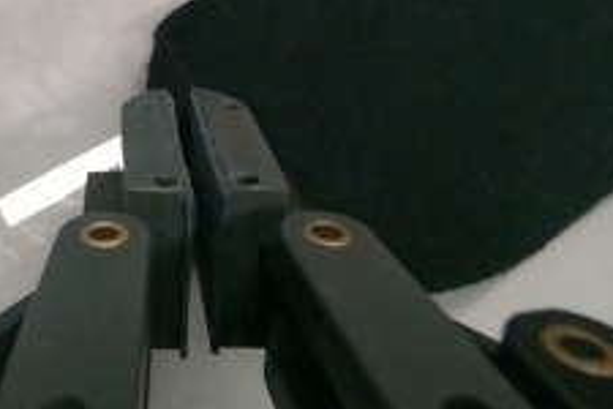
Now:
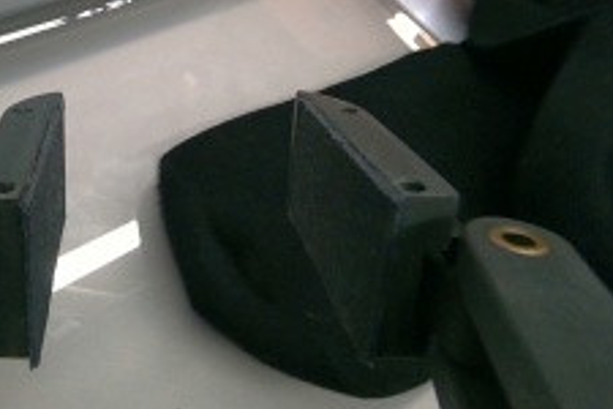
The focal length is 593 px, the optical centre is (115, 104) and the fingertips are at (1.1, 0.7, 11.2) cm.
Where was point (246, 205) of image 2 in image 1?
[250, 84]
